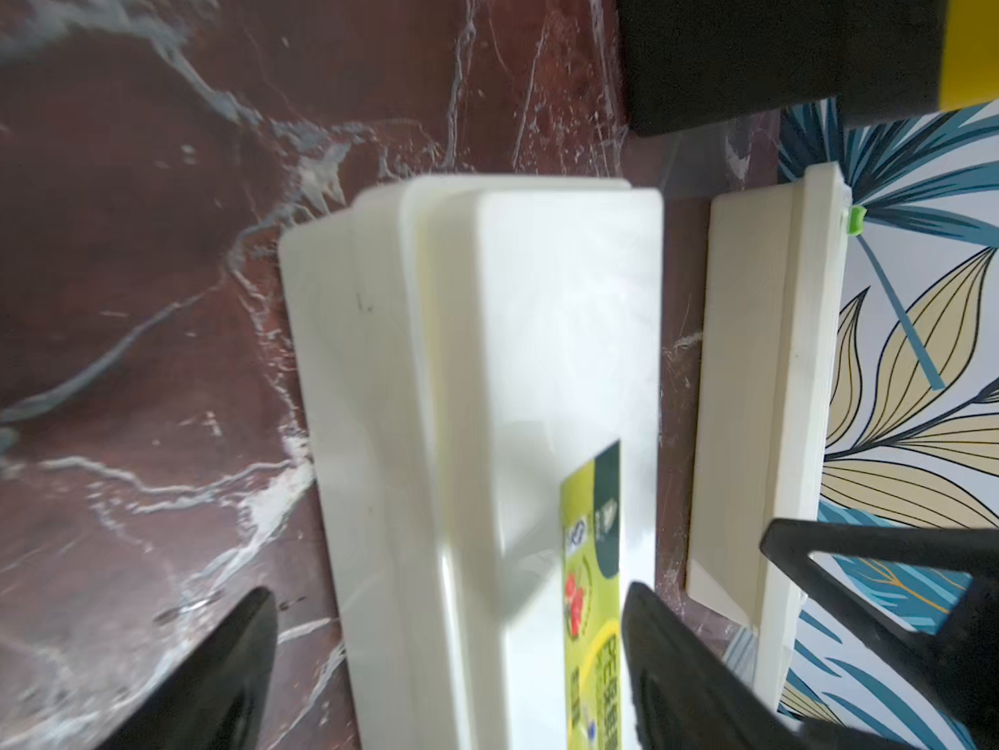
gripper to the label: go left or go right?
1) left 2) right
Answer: 2
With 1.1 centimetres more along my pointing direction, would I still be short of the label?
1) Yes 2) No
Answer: 1
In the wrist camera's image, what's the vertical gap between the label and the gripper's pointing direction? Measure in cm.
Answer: up 0.8 centimetres
